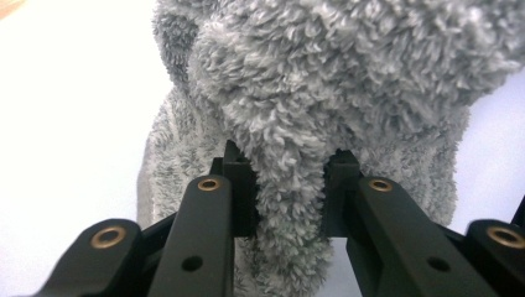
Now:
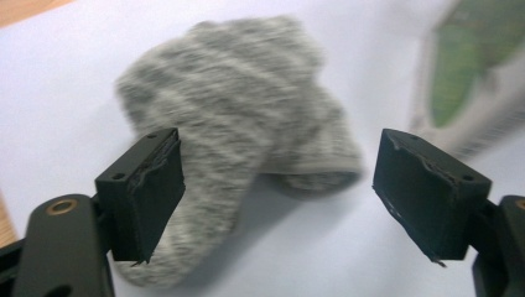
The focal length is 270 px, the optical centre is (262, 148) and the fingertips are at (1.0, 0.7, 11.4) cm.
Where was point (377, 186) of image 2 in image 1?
[190, 187]
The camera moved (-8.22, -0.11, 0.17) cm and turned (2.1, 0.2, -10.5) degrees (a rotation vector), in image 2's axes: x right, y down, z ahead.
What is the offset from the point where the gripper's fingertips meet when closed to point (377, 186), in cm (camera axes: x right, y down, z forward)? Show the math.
Same point in image 1: (190, 187)
Lens distortion: small
With the camera's turn undone = (190, 187) rotated by (-2.1, -0.2, 10.5) degrees = (182, 183)
Parallax in x = 182 - 377 = -195 px
Pixels from centre = 182 - 262 = -80 px
Depth = (focal length * move right - pixels from centre * move ahead) / parallax = (270 * (-8.22) - (-80) * 0.17) / (-195) = (-2219.4 - (-13.6)) / (-195) = -2205.8 / (-195) = 11.3 cm
Right of the camera = (x - centre x) * depth / focal length = (377 - 262) * 11.3 / 270 = 4.8 cm
Down from the camera = (y - centre y) * depth / focal length = (186 - 148) * 11.3 / 270 = 1.6 cm
Offset = (right, down, depth) - fingertips = (4.8, 1.6, 11.3) - (1.0, 0.7, 11.4) = (3.8, 0.9, -0.1) cm
Would closing now pinch that exact spot? maybe
